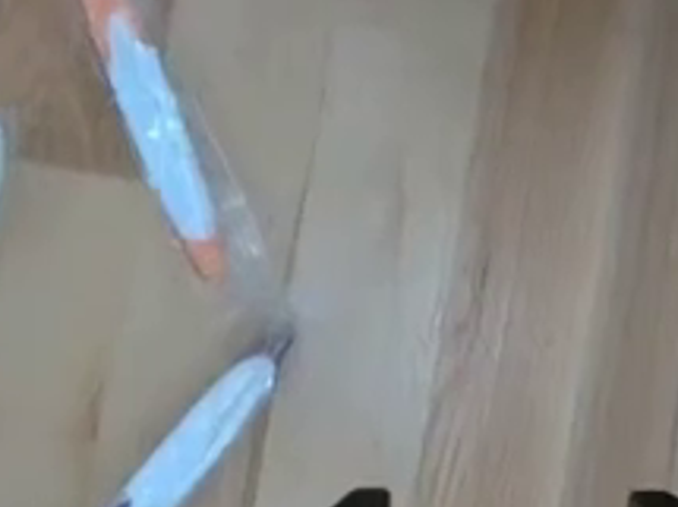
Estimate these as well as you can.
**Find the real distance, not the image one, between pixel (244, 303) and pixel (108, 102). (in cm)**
~6.3 centimetres

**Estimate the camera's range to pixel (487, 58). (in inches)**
~11.7 inches

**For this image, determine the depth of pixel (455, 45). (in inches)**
~11.7 inches

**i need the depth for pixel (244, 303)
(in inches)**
~11.0 inches

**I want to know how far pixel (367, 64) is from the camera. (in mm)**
~292 millimetres

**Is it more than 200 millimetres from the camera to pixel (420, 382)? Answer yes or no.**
yes

